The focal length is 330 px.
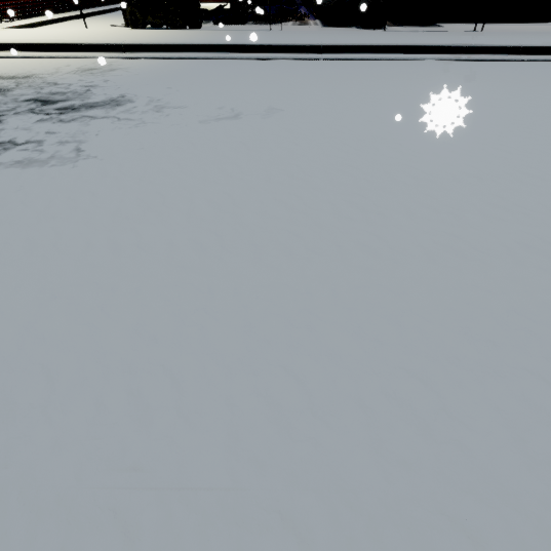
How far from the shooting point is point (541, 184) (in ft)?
10.4

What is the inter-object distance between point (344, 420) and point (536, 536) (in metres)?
0.79

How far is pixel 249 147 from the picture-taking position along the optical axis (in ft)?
13.1

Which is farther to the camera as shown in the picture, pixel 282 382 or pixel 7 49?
pixel 7 49

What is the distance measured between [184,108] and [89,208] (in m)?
3.01

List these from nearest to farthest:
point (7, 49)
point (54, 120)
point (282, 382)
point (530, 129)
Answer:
point (282, 382) → point (530, 129) → point (54, 120) → point (7, 49)

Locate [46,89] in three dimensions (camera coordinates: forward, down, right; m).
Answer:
(6.16, -3.34, -4.10)

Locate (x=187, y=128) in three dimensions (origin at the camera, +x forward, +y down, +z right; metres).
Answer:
(4.48, -1.97, -1.17)

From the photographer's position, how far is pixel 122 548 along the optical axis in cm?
121

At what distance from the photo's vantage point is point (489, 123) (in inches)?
177

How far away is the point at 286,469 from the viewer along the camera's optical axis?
139cm

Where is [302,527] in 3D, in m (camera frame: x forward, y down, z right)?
(1.23, 0.95, 0.10)

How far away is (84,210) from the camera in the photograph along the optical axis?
117 inches

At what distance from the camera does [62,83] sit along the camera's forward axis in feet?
21.3

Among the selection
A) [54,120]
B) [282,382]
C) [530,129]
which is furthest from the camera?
[54,120]

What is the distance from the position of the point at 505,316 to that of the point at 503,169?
90.3 inches

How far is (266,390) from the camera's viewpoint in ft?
5.40

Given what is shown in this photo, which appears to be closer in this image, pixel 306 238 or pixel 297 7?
pixel 306 238

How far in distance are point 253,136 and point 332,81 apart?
3.30 m

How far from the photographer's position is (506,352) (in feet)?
5.76

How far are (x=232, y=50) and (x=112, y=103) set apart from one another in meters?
4.39

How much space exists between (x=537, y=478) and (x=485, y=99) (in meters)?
6.15

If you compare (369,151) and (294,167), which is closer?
(294,167)
